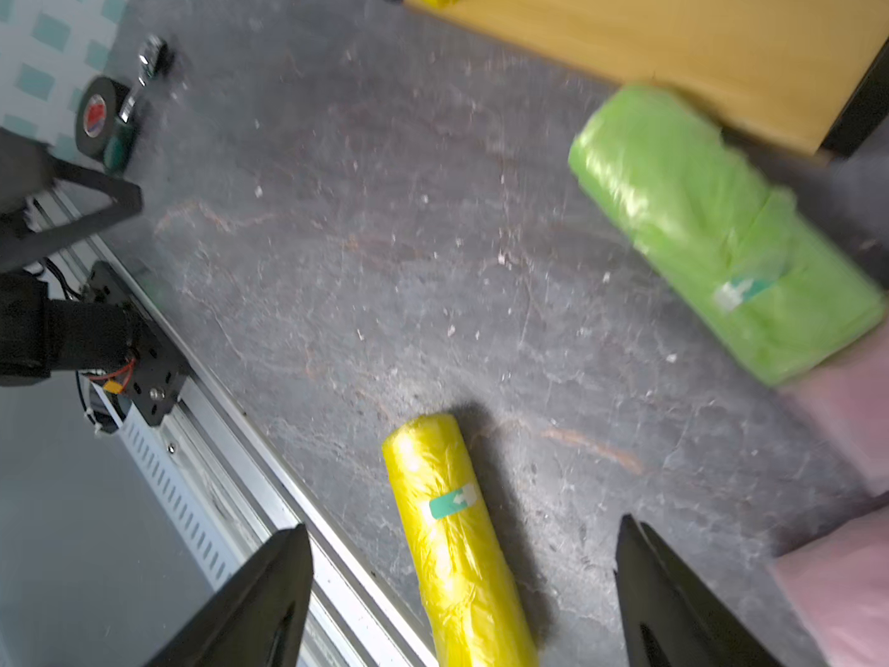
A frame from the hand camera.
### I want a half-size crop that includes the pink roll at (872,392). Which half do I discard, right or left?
left

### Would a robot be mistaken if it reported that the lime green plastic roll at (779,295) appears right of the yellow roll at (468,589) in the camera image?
no

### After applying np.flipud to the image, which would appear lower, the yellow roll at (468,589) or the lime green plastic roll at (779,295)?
the lime green plastic roll

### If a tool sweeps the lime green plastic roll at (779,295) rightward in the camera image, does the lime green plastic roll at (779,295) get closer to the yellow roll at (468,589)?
no

